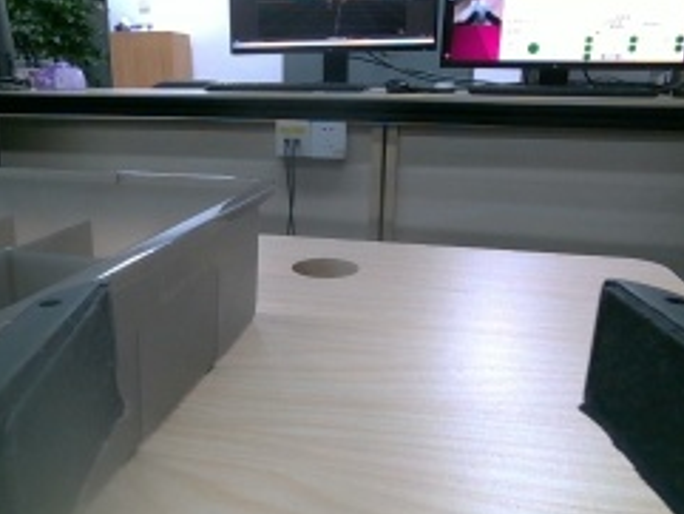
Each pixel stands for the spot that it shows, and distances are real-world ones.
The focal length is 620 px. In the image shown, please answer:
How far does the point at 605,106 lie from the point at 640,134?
130 mm

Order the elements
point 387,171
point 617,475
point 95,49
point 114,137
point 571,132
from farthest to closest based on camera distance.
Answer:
point 95,49 → point 114,137 → point 387,171 → point 571,132 → point 617,475

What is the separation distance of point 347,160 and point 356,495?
3.945ft

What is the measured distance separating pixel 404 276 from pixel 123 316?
0.875 ft

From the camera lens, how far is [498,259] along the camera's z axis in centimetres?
48.8

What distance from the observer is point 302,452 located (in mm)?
230

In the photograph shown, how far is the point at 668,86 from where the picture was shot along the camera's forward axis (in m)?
1.411

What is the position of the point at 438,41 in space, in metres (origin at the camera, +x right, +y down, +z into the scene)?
(0.255, -0.579, 1.696)

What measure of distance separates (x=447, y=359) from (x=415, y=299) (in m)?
0.088

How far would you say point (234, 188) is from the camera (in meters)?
0.348

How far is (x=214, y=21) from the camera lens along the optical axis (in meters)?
2.841

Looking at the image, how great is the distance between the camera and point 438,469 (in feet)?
0.733

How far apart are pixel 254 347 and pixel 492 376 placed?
121 millimetres

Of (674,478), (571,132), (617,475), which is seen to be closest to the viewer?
(674,478)

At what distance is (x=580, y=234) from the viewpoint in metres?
1.257

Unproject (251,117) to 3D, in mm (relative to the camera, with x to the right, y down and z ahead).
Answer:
(-191, -289, 1284)

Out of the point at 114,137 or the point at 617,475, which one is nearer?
the point at 617,475

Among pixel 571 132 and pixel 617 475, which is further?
pixel 571 132

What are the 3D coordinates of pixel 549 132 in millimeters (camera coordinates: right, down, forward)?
(392, -237, 1212)

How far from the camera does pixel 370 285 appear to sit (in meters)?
0.421

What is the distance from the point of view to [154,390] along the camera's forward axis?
0.764 feet

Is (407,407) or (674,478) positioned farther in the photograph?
(407,407)

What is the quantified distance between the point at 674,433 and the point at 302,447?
170 mm
